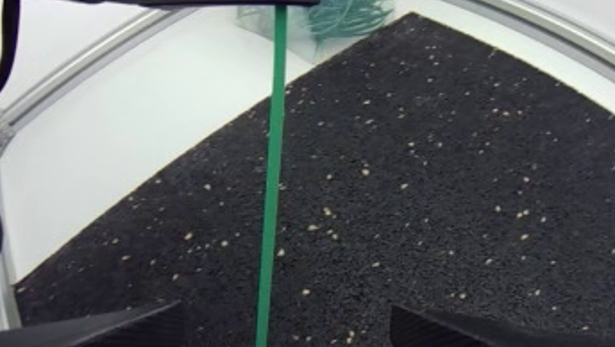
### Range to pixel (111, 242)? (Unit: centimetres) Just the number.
34.7

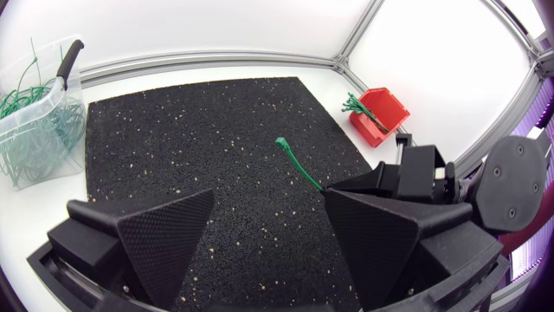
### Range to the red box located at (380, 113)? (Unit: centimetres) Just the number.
66.4

